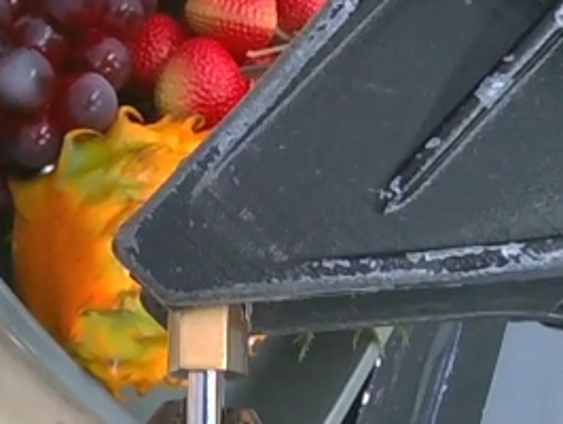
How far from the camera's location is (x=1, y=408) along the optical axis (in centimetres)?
31.1

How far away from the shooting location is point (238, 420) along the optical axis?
0.411 feet

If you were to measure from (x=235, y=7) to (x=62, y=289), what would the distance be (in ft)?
0.45

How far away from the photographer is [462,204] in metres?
0.12

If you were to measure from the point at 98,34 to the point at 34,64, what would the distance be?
3.4 centimetres

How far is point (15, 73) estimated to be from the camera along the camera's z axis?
25.8 centimetres

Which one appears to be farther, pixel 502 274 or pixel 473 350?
pixel 473 350

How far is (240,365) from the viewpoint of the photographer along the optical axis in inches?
4.74

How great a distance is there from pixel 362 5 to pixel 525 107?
0.092ft

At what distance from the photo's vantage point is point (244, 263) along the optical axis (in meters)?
0.12

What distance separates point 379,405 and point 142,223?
380 mm

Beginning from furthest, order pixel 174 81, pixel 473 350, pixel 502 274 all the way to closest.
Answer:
pixel 473 350, pixel 174 81, pixel 502 274

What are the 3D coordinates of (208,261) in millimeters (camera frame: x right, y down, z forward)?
(-11, 7, 119)

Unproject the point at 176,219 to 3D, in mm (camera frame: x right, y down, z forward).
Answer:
(-15, 1, 120)

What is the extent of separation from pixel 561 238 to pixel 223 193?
48 mm

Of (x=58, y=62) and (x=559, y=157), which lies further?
(x=58, y=62)

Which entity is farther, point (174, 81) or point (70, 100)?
point (174, 81)

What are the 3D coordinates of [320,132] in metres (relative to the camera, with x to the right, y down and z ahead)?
(0.006, -0.011, 0.123)

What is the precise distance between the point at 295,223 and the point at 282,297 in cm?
1.1

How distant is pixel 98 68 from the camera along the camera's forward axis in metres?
0.28

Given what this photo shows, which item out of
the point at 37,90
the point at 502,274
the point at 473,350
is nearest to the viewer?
the point at 502,274

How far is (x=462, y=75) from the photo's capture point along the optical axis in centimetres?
12.4

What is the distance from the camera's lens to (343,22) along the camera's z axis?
0.12m
